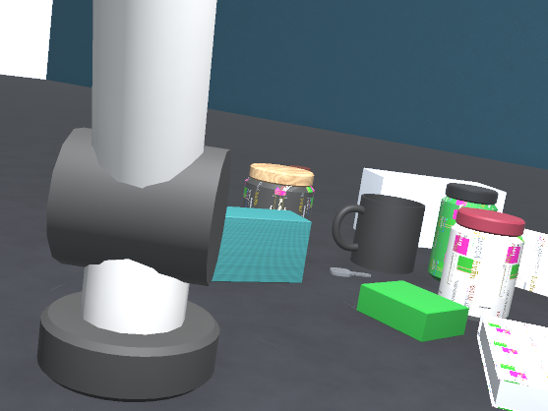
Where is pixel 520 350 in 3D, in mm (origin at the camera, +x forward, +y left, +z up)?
(533, -196, -115)

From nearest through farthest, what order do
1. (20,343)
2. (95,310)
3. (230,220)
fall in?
(95,310) → (20,343) → (230,220)

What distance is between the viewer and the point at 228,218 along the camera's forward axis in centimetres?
65.9

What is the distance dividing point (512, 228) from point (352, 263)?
0.756ft

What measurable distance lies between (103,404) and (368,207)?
48.3 centimetres

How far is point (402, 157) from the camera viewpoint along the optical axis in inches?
108.45

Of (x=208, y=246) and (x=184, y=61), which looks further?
(x=208, y=246)

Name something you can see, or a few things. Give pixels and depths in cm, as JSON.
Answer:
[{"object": "box", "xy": [262, 246], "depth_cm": 68.1}, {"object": "jar", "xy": [482, 262], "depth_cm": 65.3}, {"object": "mug", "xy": [383, 233], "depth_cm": 80.2}]

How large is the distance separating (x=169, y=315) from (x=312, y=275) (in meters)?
0.339

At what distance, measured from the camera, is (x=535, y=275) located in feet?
2.676

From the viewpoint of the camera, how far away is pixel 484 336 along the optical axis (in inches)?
23.02

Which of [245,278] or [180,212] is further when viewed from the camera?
[245,278]

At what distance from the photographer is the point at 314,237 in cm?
94.9

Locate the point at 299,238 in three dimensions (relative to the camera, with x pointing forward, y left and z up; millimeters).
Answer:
(696, -26, -34)

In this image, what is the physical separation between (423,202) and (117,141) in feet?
2.188

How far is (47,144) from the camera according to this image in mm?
1525

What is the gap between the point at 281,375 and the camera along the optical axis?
0.472m

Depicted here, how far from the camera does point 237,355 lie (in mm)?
495
